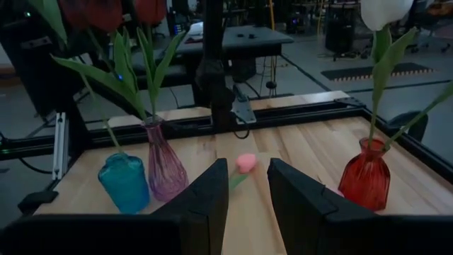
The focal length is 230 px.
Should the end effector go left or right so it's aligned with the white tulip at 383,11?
Right
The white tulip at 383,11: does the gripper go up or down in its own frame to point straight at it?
Up
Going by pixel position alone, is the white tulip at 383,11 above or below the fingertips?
Above
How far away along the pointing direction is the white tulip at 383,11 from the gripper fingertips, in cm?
Approximately 10.4 cm
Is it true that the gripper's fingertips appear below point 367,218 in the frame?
No
